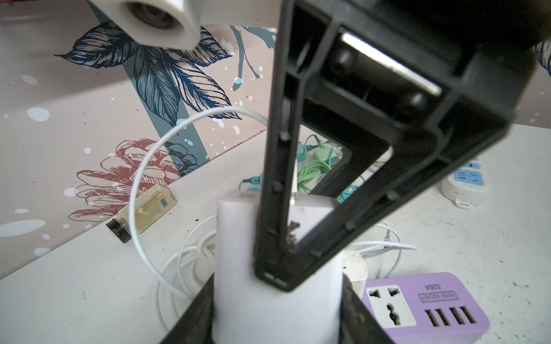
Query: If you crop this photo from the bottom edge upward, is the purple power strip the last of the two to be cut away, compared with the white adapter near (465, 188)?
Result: no
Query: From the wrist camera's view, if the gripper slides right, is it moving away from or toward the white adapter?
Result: toward
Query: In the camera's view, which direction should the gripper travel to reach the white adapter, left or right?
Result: right
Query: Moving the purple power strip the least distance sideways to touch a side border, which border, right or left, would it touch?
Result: right
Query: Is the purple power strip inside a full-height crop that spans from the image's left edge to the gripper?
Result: no
